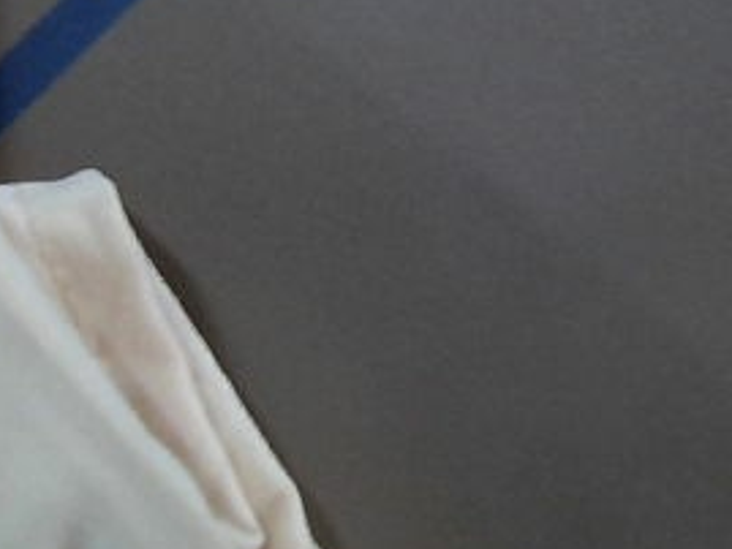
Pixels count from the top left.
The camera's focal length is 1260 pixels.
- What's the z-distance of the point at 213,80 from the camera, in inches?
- 7.9 in.
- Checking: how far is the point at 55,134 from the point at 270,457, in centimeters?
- 6.4 cm.
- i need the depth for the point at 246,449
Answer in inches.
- 7.3 in.
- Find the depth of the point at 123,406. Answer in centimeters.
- 17.7 cm.
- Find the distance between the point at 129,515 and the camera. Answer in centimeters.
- 17.2 cm.
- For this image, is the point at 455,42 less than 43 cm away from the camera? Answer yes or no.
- Yes.
